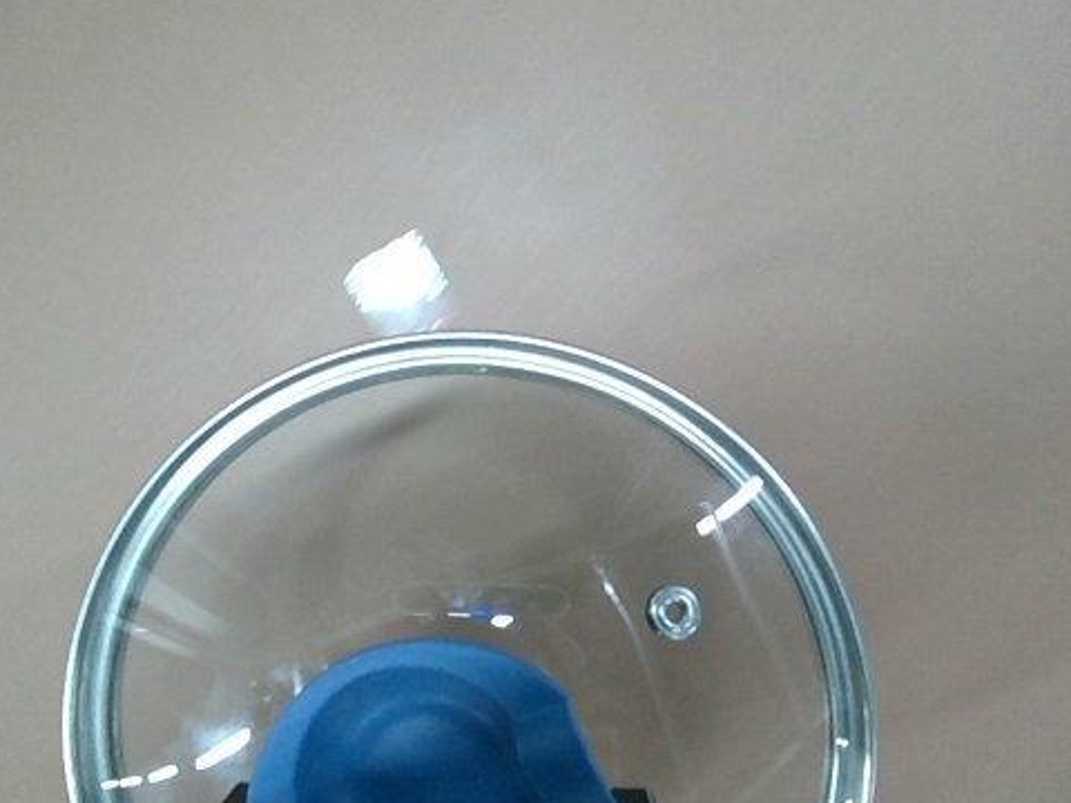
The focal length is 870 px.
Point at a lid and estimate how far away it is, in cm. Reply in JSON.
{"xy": [516, 498], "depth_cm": 28.1}
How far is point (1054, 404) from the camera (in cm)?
29.2
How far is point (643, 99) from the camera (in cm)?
27.5
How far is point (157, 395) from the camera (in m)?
0.285
